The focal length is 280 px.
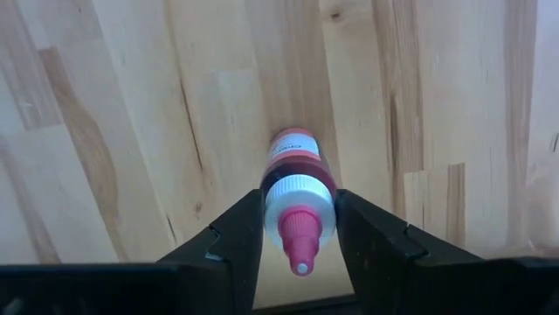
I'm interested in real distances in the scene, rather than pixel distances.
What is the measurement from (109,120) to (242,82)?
9.1cm

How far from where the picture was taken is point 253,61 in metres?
0.18

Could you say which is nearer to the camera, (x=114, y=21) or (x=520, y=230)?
(x=114, y=21)

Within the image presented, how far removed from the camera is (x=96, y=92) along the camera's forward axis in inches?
7.11

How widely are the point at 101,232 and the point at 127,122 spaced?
0.09 metres

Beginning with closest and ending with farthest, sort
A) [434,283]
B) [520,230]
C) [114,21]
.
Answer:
[434,283]
[114,21]
[520,230]

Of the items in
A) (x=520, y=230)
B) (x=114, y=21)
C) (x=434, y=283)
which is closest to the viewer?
(x=434, y=283)

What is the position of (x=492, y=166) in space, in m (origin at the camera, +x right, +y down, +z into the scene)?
(0.149, 0.006, 0.196)

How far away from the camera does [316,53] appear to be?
0.18 meters

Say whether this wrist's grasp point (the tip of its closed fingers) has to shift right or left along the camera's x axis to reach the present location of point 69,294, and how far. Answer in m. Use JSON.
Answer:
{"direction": "left", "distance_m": 0.036}

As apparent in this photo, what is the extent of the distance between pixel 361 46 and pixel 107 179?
19.0 cm

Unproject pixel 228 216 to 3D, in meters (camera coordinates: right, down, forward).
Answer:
(-0.014, 0.017, 0.081)

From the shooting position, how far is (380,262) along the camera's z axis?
72 mm

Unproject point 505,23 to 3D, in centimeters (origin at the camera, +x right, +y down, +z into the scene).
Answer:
(13.9, -8.2, 17.2)

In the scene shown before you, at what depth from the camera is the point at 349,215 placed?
9.1 cm

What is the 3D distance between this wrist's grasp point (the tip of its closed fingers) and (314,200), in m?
0.009

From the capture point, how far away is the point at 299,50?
0.575 ft

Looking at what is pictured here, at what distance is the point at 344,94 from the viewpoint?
0.18 m

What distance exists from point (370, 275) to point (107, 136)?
0.603 ft

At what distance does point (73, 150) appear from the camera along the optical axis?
0.626 ft

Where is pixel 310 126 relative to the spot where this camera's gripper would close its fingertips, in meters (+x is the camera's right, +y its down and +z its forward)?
(0.010, -0.039, 0.079)

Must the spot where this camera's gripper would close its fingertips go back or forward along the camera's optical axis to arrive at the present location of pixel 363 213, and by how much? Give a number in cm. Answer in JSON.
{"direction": "back", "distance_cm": 2.6}

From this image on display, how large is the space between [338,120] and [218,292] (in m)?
0.15

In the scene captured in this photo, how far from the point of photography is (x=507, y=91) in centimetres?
18.3

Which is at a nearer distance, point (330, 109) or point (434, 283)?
point (434, 283)

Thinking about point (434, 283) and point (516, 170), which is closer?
point (434, 283)

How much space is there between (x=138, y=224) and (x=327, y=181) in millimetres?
158
